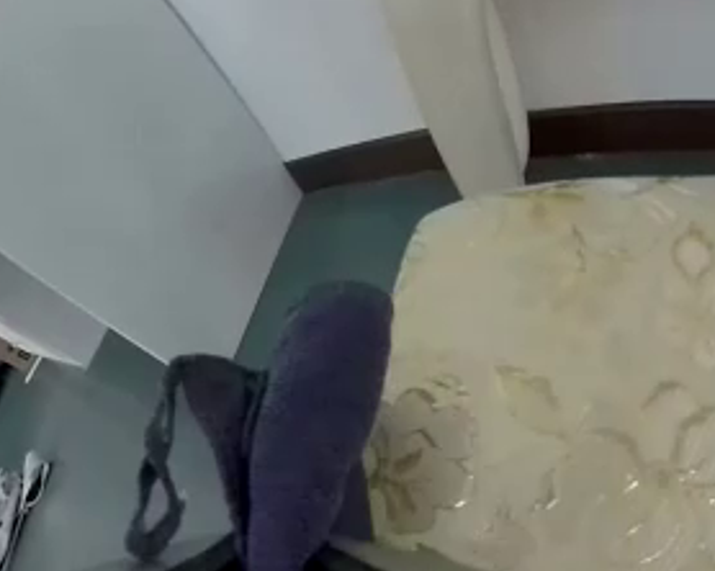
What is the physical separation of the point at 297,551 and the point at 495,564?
0.057 m

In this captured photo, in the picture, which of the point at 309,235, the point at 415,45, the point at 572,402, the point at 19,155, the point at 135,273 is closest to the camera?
the point at 572,402

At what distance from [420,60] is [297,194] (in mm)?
778

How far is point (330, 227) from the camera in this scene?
0.900 metres

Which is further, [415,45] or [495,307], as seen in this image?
[415,45]

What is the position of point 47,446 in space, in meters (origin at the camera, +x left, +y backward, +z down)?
(0.914, -0.853, 0.468)

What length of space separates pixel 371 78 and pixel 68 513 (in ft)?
4.014

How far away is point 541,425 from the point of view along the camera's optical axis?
109 millimetres

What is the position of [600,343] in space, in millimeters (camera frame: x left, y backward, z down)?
(-77, -116, 16)

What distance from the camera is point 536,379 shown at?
11.8cm

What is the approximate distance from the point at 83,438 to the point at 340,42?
1.132 meters

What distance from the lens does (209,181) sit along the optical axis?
73.7 centimetres

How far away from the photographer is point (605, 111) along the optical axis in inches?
26.10

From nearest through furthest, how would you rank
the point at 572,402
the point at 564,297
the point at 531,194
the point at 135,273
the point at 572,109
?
the point at 572,402 → the point at 564,297 → the point at 531,194 → the point at 135,273 → the point at 572,109

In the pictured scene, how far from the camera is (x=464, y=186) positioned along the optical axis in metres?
0.364

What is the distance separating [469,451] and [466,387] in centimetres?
2.2

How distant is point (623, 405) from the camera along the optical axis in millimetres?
103

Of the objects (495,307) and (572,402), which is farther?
(495,307)

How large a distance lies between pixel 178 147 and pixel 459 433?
2.396 feet

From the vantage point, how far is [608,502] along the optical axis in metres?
0.089

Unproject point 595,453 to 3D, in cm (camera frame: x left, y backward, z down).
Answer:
(-6.9, -9.8, 4.4)

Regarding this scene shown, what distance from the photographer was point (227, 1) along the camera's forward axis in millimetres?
648

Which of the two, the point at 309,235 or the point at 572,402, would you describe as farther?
the point at 309,235
